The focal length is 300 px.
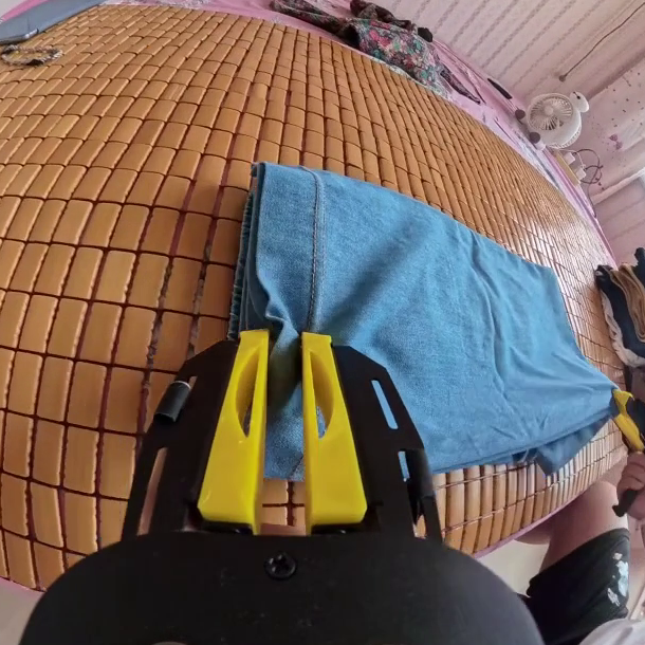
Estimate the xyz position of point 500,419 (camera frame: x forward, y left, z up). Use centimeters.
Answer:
(24.0, -16.6, -8.7)

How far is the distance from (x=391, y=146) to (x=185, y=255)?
11.60 inches

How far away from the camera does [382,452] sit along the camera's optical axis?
7.5 cm

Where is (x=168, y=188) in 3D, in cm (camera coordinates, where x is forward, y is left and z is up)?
(19.0, 11.2, 10.1)

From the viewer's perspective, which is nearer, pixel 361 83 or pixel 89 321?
pixel 89 321

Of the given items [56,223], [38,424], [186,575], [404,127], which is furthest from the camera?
[404,127]

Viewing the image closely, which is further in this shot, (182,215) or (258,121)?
(258,121)

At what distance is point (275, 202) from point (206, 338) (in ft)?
0.32

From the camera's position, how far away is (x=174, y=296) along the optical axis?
169 mm

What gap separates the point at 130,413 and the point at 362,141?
0.35 meters

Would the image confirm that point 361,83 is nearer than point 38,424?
No

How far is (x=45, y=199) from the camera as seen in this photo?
0.15 meters

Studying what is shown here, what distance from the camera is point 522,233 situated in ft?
1.45

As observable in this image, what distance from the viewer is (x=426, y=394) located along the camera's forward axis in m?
0.21

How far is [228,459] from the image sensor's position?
0.223ft

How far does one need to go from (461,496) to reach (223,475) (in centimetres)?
23.3

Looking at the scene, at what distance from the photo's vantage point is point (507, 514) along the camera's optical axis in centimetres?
23.1

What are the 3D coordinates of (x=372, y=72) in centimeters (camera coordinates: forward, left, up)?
(43.7, -10.4, 46.1)

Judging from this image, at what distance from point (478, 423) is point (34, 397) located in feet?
1.05

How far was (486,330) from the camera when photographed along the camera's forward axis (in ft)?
0.85

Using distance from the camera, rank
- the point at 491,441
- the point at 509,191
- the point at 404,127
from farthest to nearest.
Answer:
the point at 509,191
the point at 404,127
the point at 491,441

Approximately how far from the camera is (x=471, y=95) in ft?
2.14

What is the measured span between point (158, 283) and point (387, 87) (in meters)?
0.52
